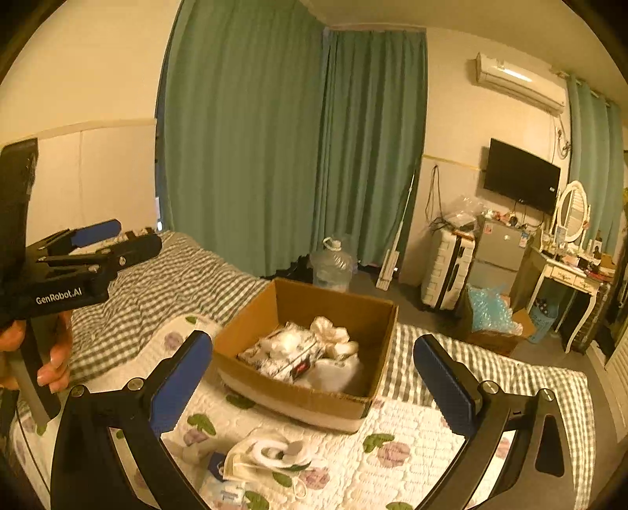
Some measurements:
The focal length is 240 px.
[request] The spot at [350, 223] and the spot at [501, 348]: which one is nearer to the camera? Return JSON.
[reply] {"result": "spot at [501, 348]"}
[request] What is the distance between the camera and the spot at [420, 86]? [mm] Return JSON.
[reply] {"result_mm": 1504}
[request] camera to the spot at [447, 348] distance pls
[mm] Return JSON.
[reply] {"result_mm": 431}
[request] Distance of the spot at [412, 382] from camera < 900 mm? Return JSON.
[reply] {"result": true}
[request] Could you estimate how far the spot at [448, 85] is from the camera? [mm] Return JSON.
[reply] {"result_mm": 1374}
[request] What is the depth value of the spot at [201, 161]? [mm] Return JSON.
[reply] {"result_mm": 1038}
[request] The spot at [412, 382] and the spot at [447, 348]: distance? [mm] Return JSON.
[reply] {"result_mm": 134}
